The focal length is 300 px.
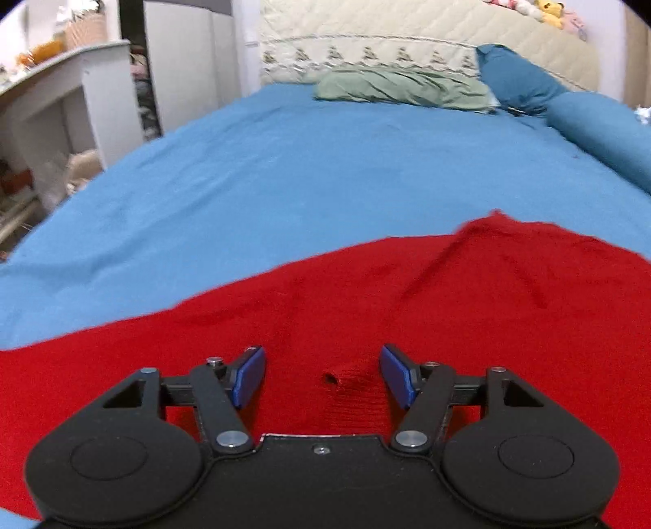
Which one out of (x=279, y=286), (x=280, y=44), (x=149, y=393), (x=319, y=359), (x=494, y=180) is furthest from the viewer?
(x=280, y=44)

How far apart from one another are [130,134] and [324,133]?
1.805 ft

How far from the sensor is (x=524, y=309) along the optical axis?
0.567 feet

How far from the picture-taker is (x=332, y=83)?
0.90 m

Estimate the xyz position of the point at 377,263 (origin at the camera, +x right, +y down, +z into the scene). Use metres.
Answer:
(0.039, -0.013, 0.208)

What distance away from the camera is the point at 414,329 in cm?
16.6

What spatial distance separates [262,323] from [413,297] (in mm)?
95

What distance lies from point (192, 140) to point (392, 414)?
61.3cm

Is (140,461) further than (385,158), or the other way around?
(385,158)

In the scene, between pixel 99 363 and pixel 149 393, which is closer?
pixel 149 393

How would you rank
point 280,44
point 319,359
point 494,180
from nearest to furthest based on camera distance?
point 319,359 → point 494,180 → point 280,44

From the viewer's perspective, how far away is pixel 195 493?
1.67 inches

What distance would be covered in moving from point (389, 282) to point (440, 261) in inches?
1.95

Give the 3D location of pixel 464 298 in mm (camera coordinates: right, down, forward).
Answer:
(95, 11, 184)

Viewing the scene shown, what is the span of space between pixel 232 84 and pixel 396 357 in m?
1.62

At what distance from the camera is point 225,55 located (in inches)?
44.13

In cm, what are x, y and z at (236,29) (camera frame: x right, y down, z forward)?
(-45.2, -133.8, 112.9)

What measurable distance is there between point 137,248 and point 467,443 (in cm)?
28.5

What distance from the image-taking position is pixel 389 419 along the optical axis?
0.12m

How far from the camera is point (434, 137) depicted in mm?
526

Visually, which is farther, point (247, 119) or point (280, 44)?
point (280, 44)

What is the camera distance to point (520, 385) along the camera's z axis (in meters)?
0.08

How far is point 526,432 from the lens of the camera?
0.176ft
